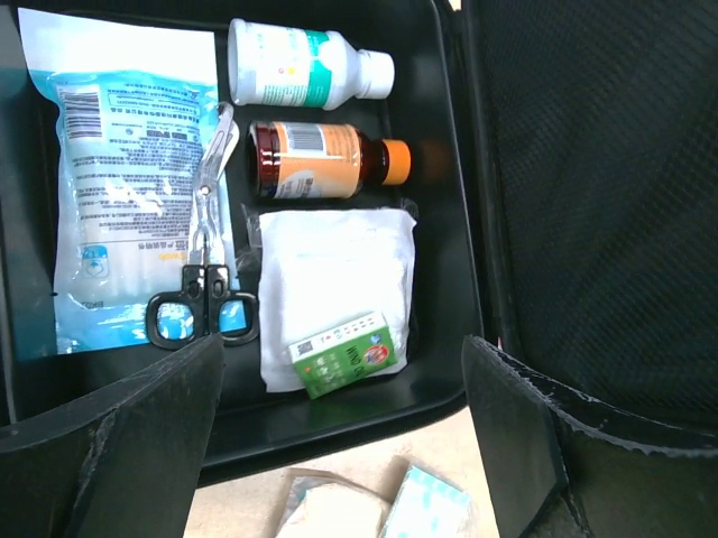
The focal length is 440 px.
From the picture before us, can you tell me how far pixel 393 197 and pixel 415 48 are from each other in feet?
0.302

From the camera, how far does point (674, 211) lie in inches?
6.72

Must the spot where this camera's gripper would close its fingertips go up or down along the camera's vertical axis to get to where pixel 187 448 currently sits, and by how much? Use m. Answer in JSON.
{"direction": "down", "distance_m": 0.023}

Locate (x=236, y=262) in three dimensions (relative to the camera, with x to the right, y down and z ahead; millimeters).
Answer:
(-76, -6, 257)

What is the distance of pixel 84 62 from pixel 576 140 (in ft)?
0.830

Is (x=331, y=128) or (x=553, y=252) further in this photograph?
(x=331, y=128)

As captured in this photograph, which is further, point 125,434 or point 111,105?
point 111,105

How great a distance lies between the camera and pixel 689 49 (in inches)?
6.39

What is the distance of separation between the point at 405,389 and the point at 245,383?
9.5 centimetres

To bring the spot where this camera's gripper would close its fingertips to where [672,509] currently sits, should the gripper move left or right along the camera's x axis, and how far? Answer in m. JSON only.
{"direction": "right", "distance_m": 0.046}

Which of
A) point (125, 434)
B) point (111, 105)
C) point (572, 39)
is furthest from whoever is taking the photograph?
point (111, 105)

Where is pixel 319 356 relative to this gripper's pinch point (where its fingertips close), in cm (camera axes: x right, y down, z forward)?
(-1.8, 2.3, 9.6)

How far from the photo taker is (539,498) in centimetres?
8.5

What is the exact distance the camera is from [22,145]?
203mm

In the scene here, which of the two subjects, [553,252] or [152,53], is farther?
[152,53]

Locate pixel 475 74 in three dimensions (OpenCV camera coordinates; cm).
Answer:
(6.1, -11.1, 24.2)

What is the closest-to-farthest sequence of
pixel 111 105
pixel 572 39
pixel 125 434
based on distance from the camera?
pixel 125 434
pixel 572 39
pixel 111 105

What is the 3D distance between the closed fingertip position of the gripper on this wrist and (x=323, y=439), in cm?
8.0

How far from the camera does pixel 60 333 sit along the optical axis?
218 millimetres

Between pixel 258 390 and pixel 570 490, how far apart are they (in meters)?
0.216

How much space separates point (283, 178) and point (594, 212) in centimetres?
15.9

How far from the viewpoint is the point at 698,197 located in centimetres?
16.3

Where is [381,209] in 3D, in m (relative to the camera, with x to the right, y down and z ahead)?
(0.010, -0.041, 0.283)

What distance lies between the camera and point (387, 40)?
276mm

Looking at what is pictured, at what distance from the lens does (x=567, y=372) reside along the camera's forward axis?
0.218 metres

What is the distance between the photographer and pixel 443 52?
0.825 ft

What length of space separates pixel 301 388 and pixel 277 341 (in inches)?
1.29
